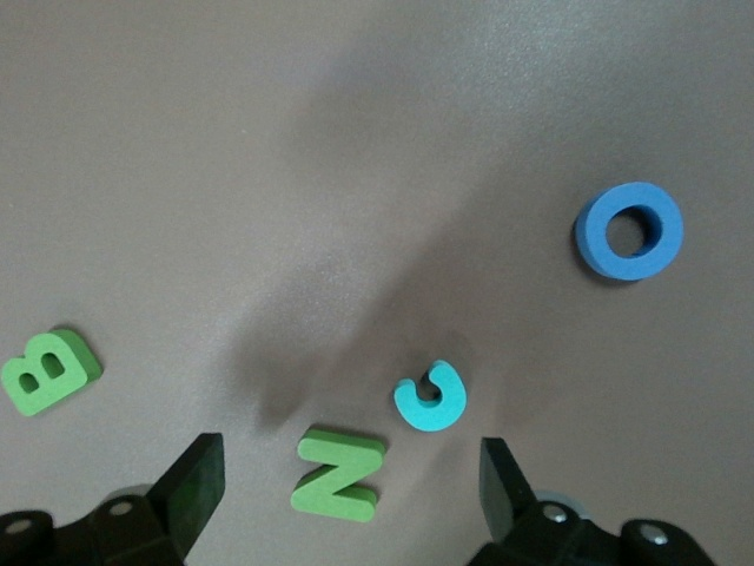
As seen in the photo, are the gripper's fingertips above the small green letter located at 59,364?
No.
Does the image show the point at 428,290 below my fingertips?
No.
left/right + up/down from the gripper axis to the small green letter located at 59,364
11.2 centimetres left / 3.2 centimetres up.
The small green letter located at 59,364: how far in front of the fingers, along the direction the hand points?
1.1 centimetres.
